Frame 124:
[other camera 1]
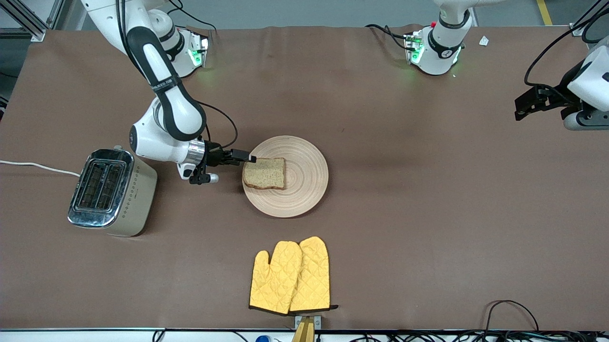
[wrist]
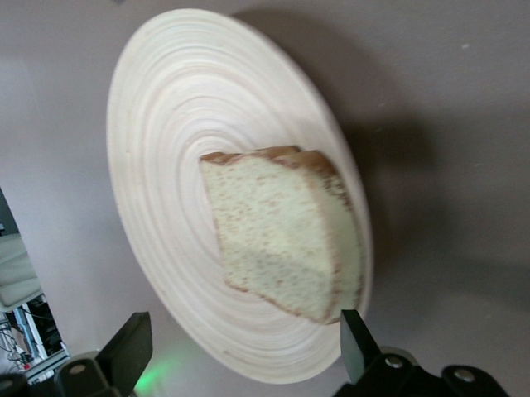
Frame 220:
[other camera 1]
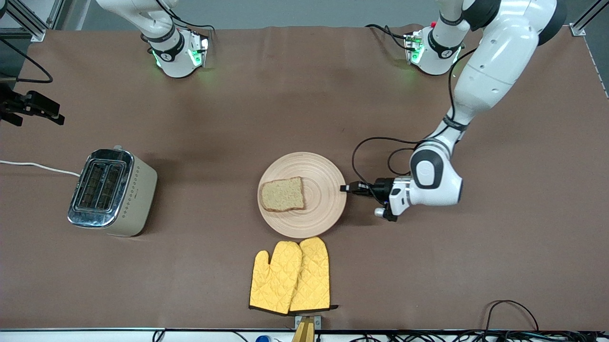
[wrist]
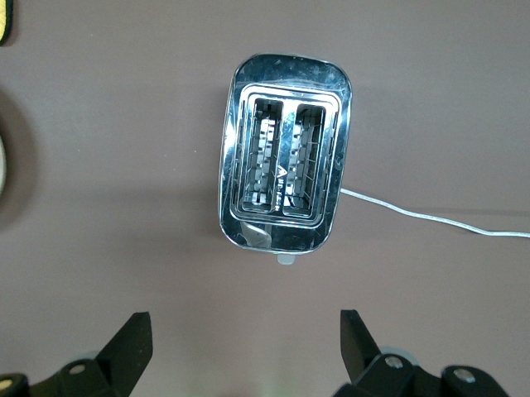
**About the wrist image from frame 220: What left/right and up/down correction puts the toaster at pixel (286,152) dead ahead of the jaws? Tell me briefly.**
Translate 3.7 centimeters to the right and 9.0 centimeters up.

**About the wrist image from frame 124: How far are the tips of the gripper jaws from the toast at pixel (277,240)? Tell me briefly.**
About 5.5 centimeters from the toast at pixel (277,240).

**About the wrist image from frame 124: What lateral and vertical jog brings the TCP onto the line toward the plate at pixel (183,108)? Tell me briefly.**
Slide 5.9 centimeters to the left and 12.4 centimeters up.

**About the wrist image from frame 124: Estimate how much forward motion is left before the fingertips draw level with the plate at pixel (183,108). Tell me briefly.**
Roughly 12.2 centimeters.

